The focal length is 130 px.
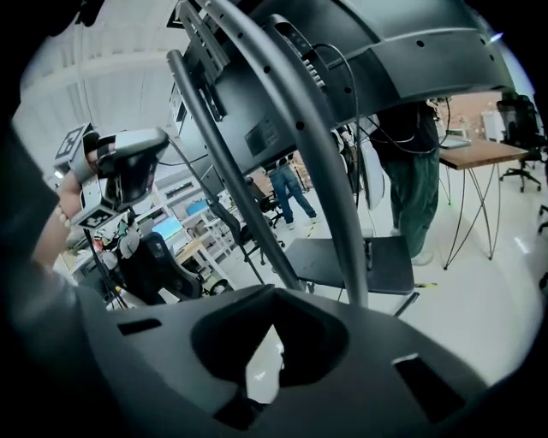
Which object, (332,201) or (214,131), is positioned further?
(214,131)

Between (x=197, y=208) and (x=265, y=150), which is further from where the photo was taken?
(x=197, y=208)

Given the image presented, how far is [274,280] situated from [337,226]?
133.3cm

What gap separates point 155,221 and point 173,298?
157.9 cm

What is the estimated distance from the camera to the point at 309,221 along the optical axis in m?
2.202

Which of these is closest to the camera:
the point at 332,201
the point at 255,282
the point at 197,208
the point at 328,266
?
the point at 332,201

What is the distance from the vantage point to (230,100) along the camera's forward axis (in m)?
0.261

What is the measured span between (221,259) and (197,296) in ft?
5.252

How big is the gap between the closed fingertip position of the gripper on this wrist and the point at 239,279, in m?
1.751

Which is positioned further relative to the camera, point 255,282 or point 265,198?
point 265,198

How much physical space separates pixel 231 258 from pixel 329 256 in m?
2.153

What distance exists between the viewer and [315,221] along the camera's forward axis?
210.5cm

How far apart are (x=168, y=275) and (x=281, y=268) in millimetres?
991

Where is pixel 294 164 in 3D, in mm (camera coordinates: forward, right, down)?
(4073, 710, -1738)

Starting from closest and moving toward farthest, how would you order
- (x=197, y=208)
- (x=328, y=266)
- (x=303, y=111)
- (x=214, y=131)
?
(x=303, y=111) → (x=214, y=131) → (x=328, y=266) → (x=197, y=208)

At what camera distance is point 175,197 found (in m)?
1.889

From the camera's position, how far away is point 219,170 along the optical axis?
27.4 centimetres

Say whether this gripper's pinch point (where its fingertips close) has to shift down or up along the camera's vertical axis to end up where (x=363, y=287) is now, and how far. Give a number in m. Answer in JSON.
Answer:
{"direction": "down", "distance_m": 0.096}

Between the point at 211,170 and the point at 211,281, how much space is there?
161.1 cm

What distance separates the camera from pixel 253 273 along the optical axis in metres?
1.595

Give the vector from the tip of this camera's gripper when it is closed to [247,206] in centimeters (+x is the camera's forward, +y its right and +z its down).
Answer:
(19.3, -5.6, -7.7)

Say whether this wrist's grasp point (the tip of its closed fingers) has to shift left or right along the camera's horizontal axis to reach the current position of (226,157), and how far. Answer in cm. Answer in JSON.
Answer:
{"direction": "left", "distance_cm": 10.0}

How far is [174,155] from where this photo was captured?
237.6 centimetres

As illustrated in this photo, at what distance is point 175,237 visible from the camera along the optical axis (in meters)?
1.372

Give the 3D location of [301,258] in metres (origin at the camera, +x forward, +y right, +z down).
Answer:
(0.496, 0.113, 0.169)

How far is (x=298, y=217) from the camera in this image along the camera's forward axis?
2.580 meters

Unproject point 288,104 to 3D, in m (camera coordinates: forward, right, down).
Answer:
(0.127, 0.019, -0.136)
